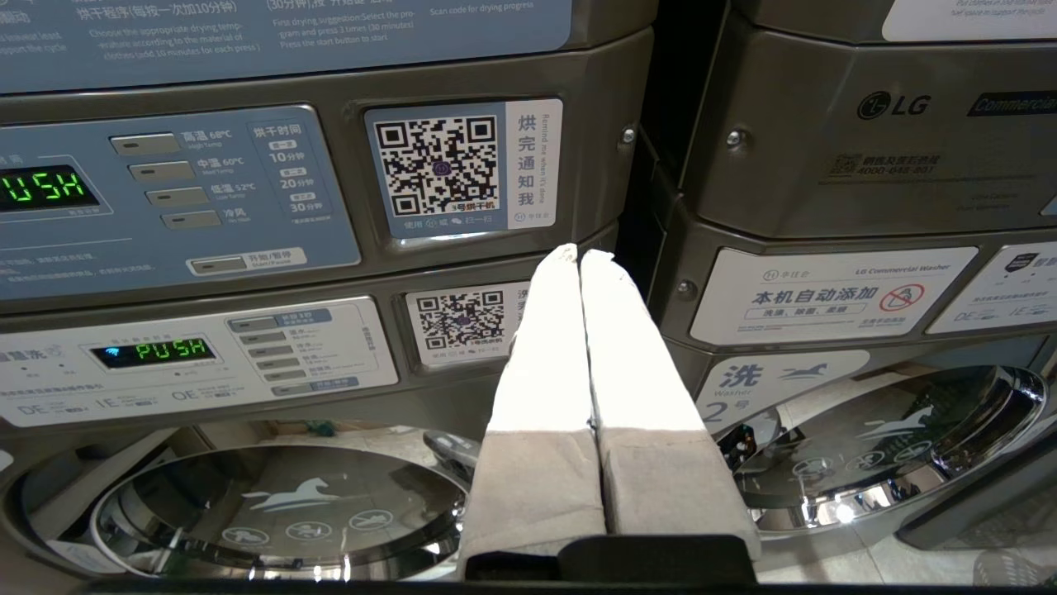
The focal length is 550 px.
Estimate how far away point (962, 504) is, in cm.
102.4
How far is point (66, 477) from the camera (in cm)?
51.7
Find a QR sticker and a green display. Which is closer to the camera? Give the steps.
QR sticker: at (462, 169), depth ≈ 29.8 cm
Green display: at (157, 351), depth ≈ 36.5 cm
Compare the depths: 29.8 < 36.5
Closer: QR sticker
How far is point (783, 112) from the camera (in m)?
0.303
